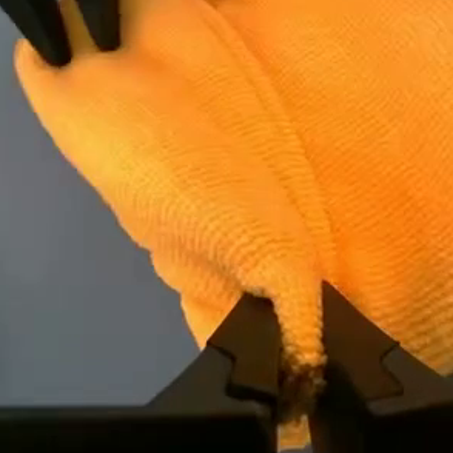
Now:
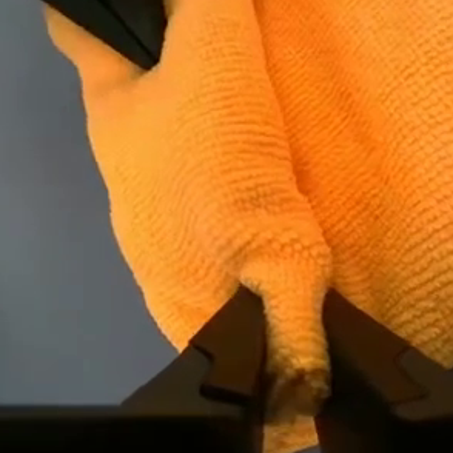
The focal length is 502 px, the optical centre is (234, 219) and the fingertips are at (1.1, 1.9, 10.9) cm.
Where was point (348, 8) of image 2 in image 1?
[405, 14]
